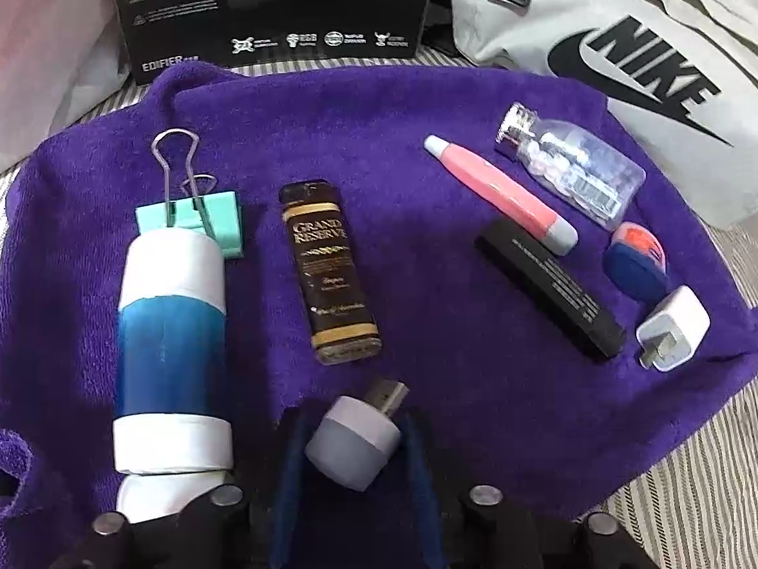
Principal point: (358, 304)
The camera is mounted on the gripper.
- Where would the blue-and-white tube be in the camera's coordinate system (x right, y down, z forward)? Give x, y, z in cm.
= (-4.5, 2.6, 8.9)
- What is the 3D position of the brown Grand Reserve bottle relative to the camera, given as x, y, z in cm with axes x right, y down, z forward?
= (-0.3, 0.4, 12.9)
